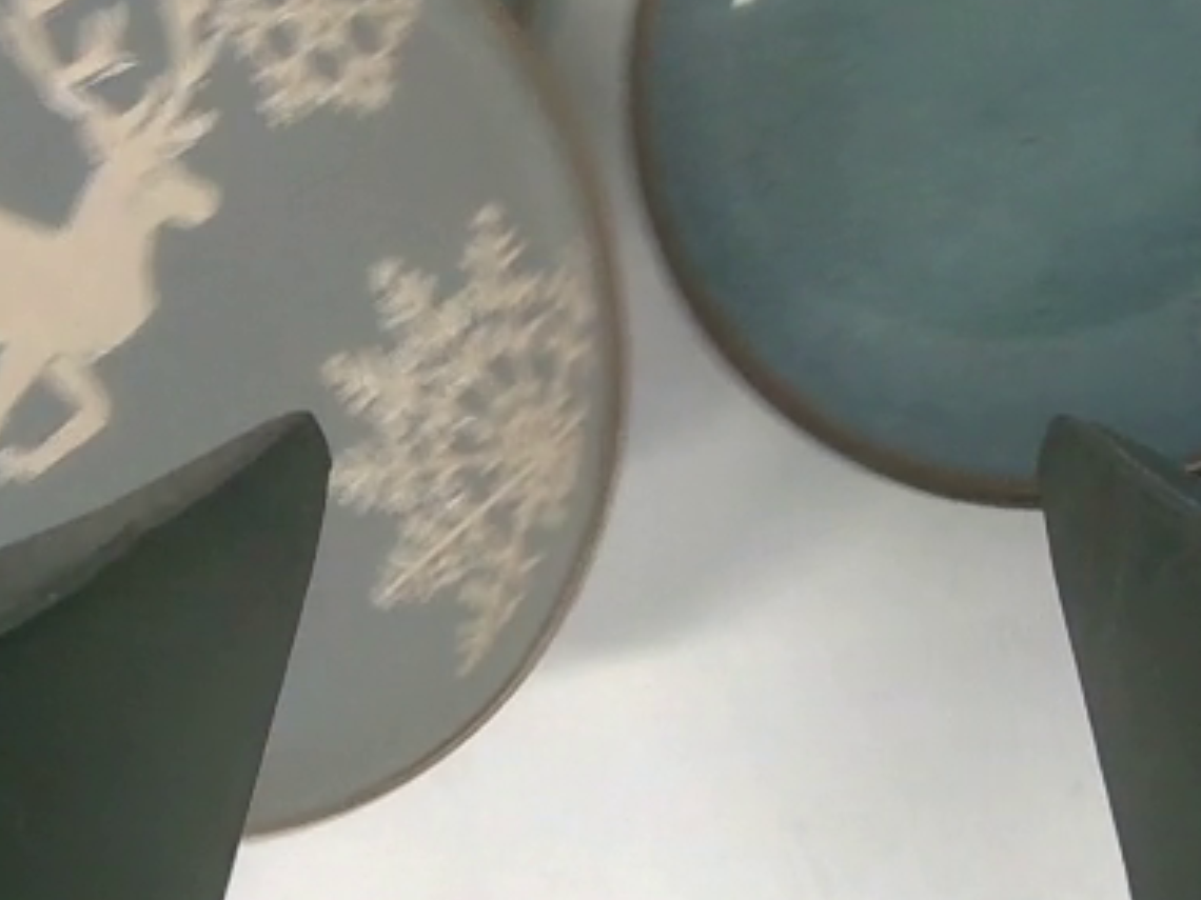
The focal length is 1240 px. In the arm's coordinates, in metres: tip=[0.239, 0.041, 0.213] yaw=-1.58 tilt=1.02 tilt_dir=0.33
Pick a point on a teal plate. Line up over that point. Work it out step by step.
Teal plate: at (1091, 30)
Going straight down, the gripper lands at: (1024, 405)
Offset right in the picture ≈ 0.017 m
Offset up in the picture ≈ 0.095 m
Picture right, in the arm's axes = (cos(yaw), sin(yaw)) = (cos(-1.58), sin(-1.58)) = (-0.009, -1.000)
Picture up, in the arm's axes = (-sin(yaw), cos(yaw)) = (1.000, -0.009)
Move = offset right × picture right + offset up × picture up = 0.017 × (-0.009, -1.000) + 0.095 × (1.000, -0.009) = (0.095, -0.018) m
Goal = tip + move = (0.239, 0.041) + (0.095, -0.018) = (0.334, 0.023) m
Distance to move = √(0.095² + (-0.018)²) = 0.097 m
Lined up already (within 0.02 m)? 0.097 ≥ 0.02, so no
